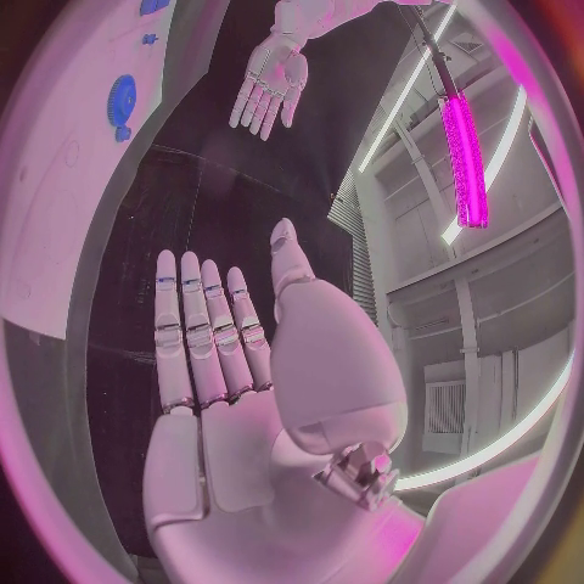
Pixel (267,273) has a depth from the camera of 78.1 cm.
